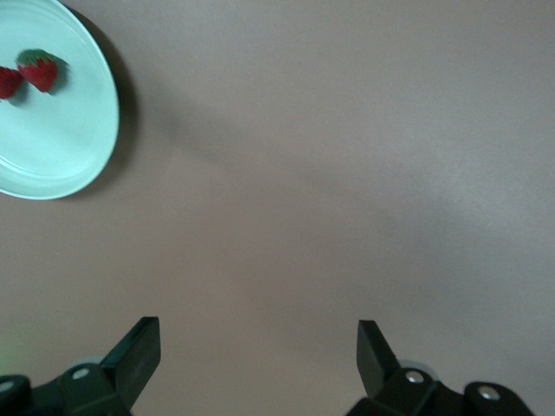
The distance from the camera to the pale mint-green plate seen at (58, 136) is 34 cm.
Centering the claw on the pale mint-green plate means moving it 22 cm left and 12 cm up.
